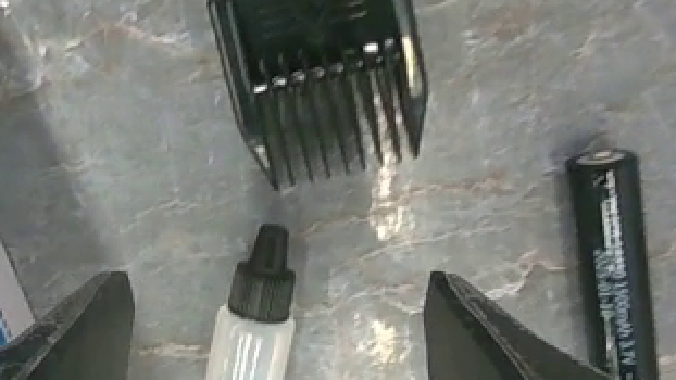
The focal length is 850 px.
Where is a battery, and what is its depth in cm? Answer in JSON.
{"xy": [605, 176], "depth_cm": 21.4}
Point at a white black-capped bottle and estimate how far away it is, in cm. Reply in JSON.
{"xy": [253, 335], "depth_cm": 21.8}
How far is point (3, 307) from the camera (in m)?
0.211
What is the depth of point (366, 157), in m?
0.226
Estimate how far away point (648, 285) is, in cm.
22.3
